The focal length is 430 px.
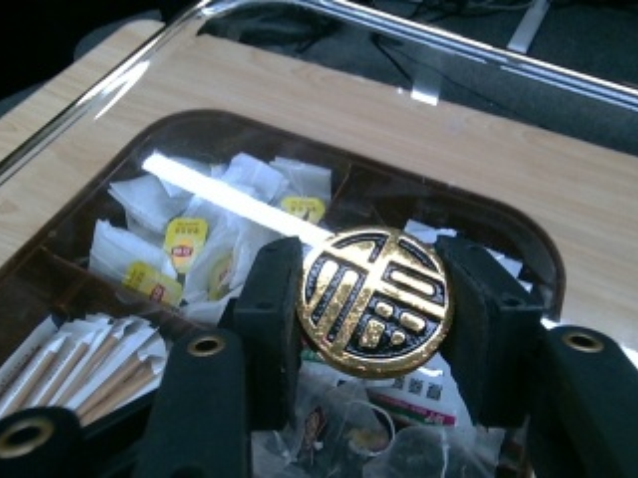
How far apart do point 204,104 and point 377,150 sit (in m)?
0.158

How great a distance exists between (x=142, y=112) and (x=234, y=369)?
36.5cm

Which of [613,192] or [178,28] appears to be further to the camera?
[178,28]

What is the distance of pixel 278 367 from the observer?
0.241 ft

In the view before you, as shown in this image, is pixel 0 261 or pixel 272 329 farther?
pixel 0 261

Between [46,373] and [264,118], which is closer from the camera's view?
[46,373]

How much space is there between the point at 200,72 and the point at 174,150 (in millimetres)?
157

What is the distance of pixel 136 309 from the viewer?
8.87 inches

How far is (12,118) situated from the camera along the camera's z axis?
373 mm

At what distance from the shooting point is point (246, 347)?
0.073 metres

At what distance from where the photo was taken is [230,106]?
1.245 feet

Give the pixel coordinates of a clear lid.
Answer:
[509, 150]

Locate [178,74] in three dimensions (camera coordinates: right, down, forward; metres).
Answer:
(-0.130, -0.152, 0.404)

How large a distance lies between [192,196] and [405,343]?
208 millimetres

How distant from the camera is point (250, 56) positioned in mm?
419

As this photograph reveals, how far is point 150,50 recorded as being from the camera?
0.426 meters

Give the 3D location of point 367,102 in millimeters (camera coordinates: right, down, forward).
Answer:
(43, -120, 378)

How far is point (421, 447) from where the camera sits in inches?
6.76
